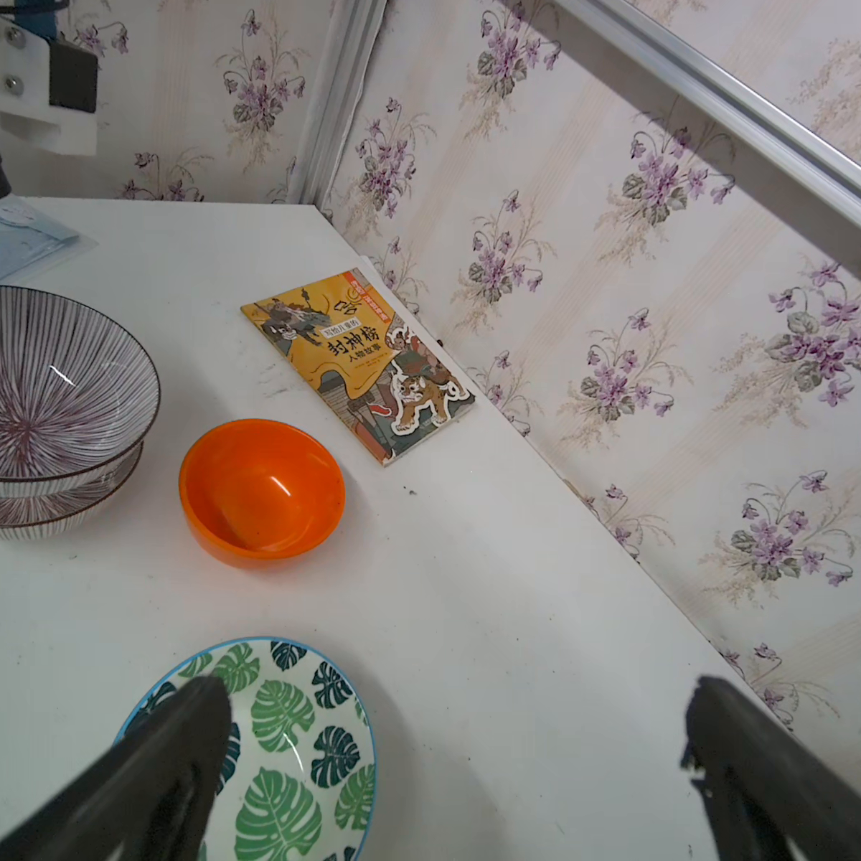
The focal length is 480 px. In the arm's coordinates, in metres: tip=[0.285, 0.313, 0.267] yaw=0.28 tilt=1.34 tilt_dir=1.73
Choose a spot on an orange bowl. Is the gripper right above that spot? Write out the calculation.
Orange bowl: pixel (264, 494)
Where the gripper would land: below the picture
Offset right in the picture ≈ -0.048 m
Offset up in the picture ≈ 0.216 m
Picture right, in the arm's axes = (cos(yaw), sin(yaw)) = (cos(0.28), sin(0.28)) = (0.961, 0.276)
Picture up, in the arm's axes = (-sin(yaw), cos(yaw)) = (-0.276, 0.961)
Move = offset right * picture right + offset up * picture up = -0.048 * (0.961, 0.276) + 0.216 * (-0.276, 0.961) = (-0.106, 0.194) m
New position = tip + move = (0.285, 0.313) + (-0.106, 0.194) = (0.179, 0.507) m
Length of the move = sqrt((-0.106)^2 + 0.194^2) = 0.221 m
Lined up (within 0.02 m)? 0.221 >= 0.02, so no
